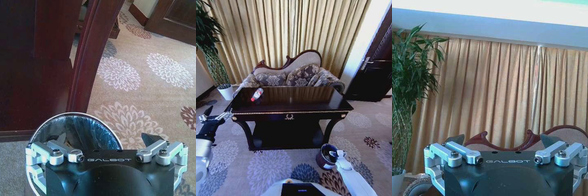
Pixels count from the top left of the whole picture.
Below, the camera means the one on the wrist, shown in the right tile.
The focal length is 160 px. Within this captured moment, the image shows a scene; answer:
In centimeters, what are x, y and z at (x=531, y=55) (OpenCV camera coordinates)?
(69.3, -71.3, 267.1)

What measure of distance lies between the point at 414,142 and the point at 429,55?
4.680ft

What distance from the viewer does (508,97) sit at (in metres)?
2.61

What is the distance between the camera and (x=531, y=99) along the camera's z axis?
2581 millimetres

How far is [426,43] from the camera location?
2055mm

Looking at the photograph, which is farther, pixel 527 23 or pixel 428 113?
pixel 428 113

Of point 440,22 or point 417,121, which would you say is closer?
point 440,22

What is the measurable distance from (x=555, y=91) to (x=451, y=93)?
66.94 inches

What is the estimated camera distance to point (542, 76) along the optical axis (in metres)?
2.64

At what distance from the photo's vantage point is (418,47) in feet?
6.85

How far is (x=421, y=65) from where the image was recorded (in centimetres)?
203.3

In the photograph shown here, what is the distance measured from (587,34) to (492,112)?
5.582 feet

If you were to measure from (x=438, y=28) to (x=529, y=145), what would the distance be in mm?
2060

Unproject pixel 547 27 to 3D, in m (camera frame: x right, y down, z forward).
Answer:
(0.717, -0.876, 1.989)

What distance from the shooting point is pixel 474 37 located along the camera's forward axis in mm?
2650

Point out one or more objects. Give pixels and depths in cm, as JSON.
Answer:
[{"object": "curtains", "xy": [527, 94], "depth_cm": 258.7}]

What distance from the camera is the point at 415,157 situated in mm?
2485
